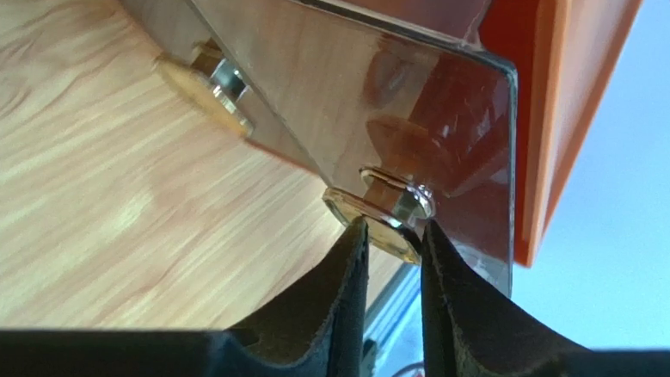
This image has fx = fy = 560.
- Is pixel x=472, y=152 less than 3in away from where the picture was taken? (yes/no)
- no
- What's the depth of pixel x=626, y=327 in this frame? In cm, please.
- approx. 66.2cm
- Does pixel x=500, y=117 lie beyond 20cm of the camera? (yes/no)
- no
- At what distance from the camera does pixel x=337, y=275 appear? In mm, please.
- approx. 100mm
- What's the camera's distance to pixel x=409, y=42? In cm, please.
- approx. 8.4cm
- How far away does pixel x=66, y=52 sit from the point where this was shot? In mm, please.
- approx. 180mm
